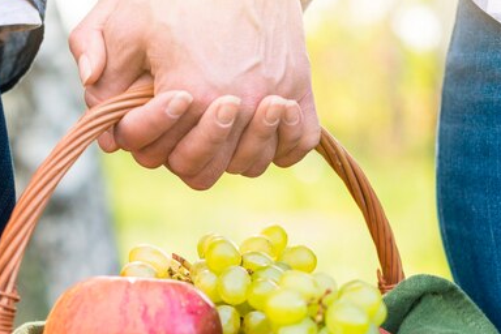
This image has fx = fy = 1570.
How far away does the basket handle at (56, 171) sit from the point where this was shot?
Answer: 76.4cm
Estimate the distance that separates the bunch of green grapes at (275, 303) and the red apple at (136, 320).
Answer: 6.8cm
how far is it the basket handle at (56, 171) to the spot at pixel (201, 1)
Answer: 11.6cm
